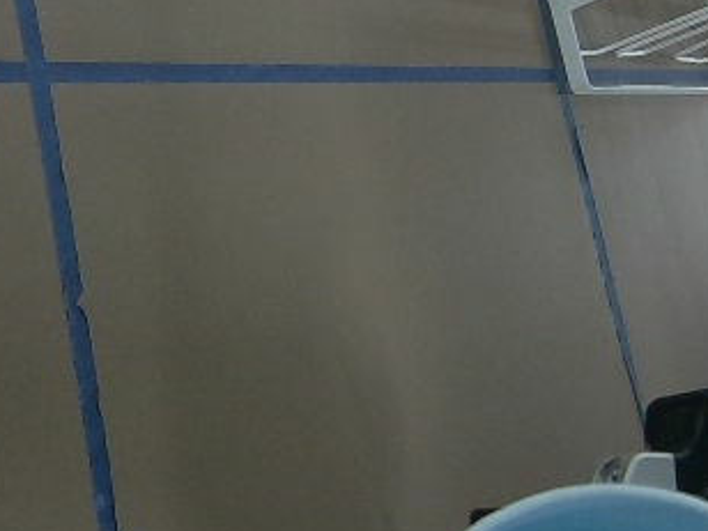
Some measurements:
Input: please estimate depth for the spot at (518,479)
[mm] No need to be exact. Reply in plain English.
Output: Somewhere near 629 mm.
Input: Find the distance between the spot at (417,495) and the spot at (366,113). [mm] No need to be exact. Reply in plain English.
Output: About 207 mm apart.
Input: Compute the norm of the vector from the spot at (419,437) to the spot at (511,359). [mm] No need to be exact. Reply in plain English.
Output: That's roughly 93 mm.
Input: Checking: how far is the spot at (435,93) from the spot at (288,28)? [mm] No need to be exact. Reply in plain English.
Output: About 115 mm, straight-line.
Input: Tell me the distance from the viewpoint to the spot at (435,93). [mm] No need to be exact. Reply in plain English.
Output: Close to 641 mm.
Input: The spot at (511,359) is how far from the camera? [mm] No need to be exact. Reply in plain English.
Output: The camera is 645 mm from the spot at (511,359).
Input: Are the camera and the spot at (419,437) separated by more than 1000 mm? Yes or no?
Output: No
